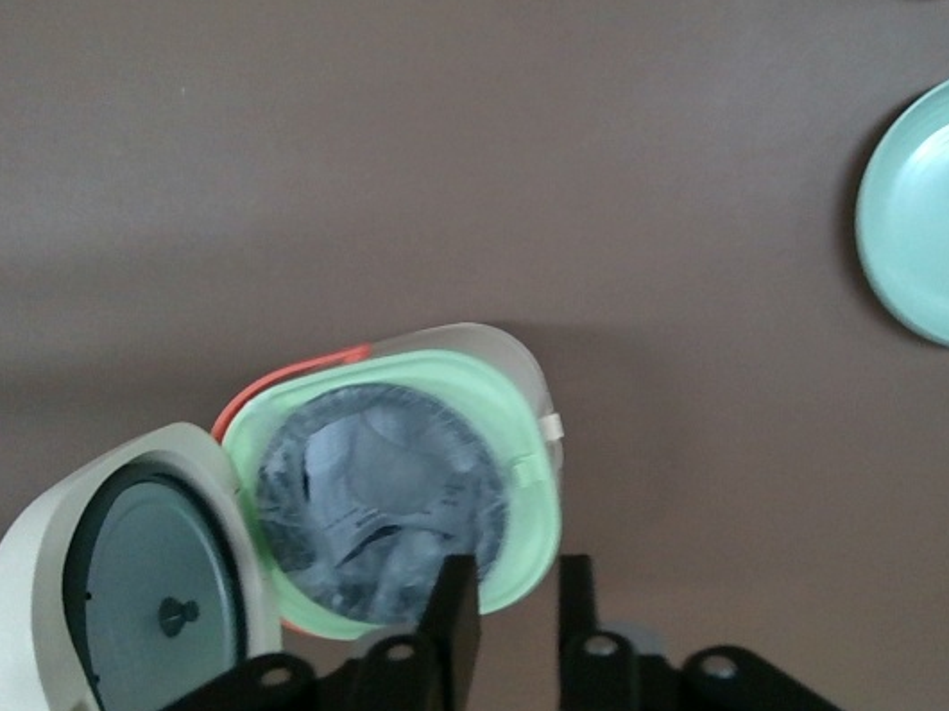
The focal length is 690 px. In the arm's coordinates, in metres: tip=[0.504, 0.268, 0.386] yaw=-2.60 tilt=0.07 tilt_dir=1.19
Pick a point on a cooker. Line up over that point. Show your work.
Cooker: at (523, 443)
Going straight down, the gripper lands at: (582, 321)
Error right in the image ≈ -0.027 m
Error up in the image ≈ -0.043 m
Image right, in the arm's axes = (cos(yaw), sin(yaw)) = (cos(-2.60), sin(-2.60)) = (-0.857, -0.516)
Image up, in the arm's axes = (-sin(yaw), cos(yaw)) = (0.516, -0.857)
Move = error right · image right + error up · image up = -0.027 · (-0.857, -0.516) + (-0.043) · (0.516, -0.857) = (0.001, 0.051) m
New position = tip + move = (0.504, 0.268) + (0.001, 0.051) = (0.505, 0.319) m
Distance to move = √(0.001² + 0.051²) = 0.051 m
Lined up before moving (within 0.02 m)? 0.051 ≥ 0.02, so no
